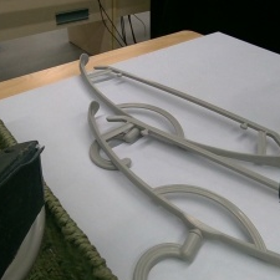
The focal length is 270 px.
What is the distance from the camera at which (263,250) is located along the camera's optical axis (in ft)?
0.82

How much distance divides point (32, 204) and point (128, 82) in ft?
1.36

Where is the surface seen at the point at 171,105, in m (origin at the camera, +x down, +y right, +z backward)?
(-0.056, 0.050, -0.437)

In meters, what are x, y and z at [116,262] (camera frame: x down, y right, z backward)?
(0.107, -0.021, -0.237)

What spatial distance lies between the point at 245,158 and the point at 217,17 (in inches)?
38.51

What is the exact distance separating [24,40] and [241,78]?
2.05 metres

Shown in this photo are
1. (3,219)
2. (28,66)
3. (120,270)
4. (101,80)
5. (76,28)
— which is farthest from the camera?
(76,28)

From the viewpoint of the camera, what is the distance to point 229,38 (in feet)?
2.31

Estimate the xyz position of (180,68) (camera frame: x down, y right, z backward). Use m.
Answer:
(-0.146, 0.083, -0.545)

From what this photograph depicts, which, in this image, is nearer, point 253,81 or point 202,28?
point 253,81

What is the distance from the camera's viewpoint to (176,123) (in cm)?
38.0

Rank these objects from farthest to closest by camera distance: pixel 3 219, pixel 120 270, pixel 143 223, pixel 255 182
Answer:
1. pixel 255 182
2. pixel 143 223
3. pixel 120 270
4. pixel 3 219

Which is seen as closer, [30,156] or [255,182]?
[30,156]

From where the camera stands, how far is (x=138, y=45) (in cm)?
65.5

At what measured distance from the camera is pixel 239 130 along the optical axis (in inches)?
15.61

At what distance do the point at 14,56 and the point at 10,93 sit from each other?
162.6 centimetres

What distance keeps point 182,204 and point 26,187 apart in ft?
0.75

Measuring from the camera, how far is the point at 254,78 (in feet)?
1.73

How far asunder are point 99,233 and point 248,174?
0.18 m

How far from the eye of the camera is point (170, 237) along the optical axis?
0.26m

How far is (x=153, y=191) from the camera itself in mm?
293

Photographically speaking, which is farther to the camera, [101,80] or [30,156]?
[101,80]

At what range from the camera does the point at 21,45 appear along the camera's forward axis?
2.01 m
